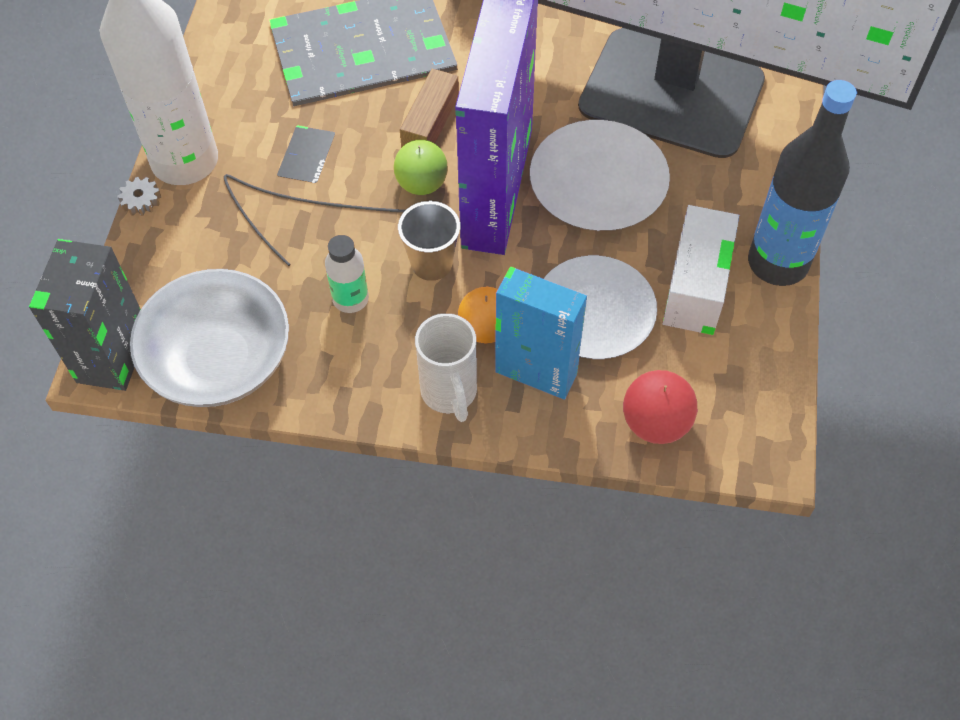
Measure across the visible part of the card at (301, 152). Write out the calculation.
Real size ~ 5.3 cm
Edge pixels: (288, 147), (324, 161)
Size in the image = sqrt((324 - 288)**2 + (161 - 147)**2) = 39 px
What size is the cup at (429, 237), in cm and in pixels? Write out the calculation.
Real size ~ 9.3 cm
Edge pixels: (429, 202), (429, 280)
Size in the image = 280 - 202 = 78 px
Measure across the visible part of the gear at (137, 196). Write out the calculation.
Real size ~ 4.8 cm
Edge pixels: (121, 204), (157, 188)
Size in the image = sqrt((157 - 121)**2 + (204 - 188)**2) = 39 px
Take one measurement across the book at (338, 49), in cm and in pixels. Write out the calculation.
Real size ~ 22.7 cm
Edge pixels: (281, 62), (442, 26)
Size in the image = sqrt((442 - 281)**2 + (62 - 26)**2) = 165 px
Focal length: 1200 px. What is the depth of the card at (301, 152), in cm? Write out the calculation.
Depth = focal length * real size / size in the image = 1200 * 5.3 / 39 = 163.1 cm
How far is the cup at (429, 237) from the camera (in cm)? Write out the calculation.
Depth = focal length * real size / size in the image = 1200 * 9.3 / 78 = 143.1 cm
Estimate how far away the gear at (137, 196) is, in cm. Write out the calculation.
Depth = focal length * real size / size in the image = 1200 * 4.8 / 39 = 147.7 cm
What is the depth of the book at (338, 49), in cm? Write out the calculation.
Depth = focal length * real size / size in the image = 1200 * 22.7 / 165 = 165.1 cm
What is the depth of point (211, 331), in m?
1.428
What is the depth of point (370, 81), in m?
1.614
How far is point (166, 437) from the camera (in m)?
2.332
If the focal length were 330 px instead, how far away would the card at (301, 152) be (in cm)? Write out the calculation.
Depth = focal length * real size / size in the image = 330 * 5.3 / 39 = 44.8 cm
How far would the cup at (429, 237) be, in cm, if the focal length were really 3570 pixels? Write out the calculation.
Depth = focal length * real size / size in the image = 3570 * 9.3 / 78 = 425.7 cm
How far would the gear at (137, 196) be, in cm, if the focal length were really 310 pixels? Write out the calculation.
Depth = focal length * real size / size in the image = 310 * 4.8 / 39 = 38.2 cm
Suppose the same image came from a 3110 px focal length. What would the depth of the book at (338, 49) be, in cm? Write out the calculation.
Depth = focal length * real size / size in the image = 3110 * 22.7 / 165 = 427.9 cm
